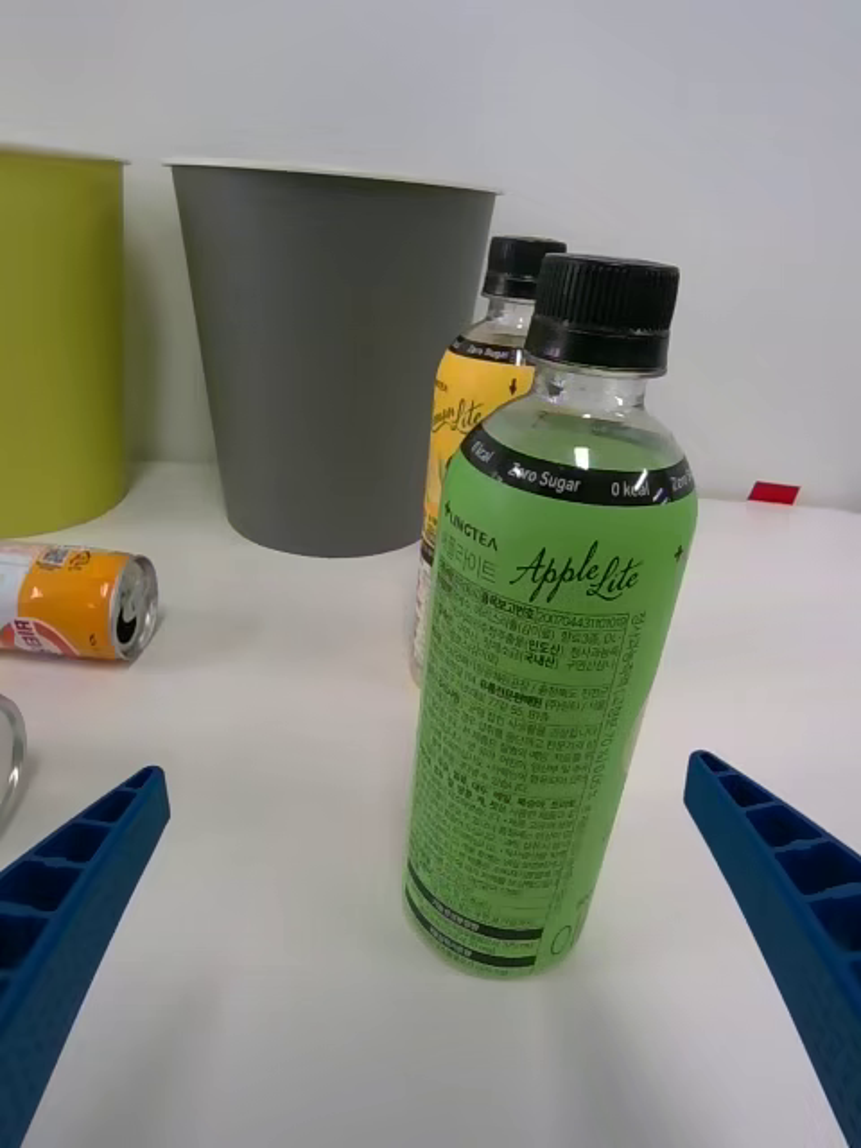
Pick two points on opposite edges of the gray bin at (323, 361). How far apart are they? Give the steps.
Physical size ≈ 22.5 cm
Edges: (295, 553), (331, 175)
Size in pixels = √((331 - 295)² + (553 - 175)²) = 380 px
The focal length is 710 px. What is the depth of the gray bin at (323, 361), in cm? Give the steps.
Depth = focal length · physical size / size in pixels = 710 · 22.5 / 380 = 42.0 cm
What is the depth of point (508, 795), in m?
0.183
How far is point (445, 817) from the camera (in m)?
0.198
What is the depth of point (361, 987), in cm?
21.4
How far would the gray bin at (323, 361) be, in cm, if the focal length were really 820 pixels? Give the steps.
Depth = focal length · physical size / size in pixels = 820 · 22.5 / 380 = 48.6 cm
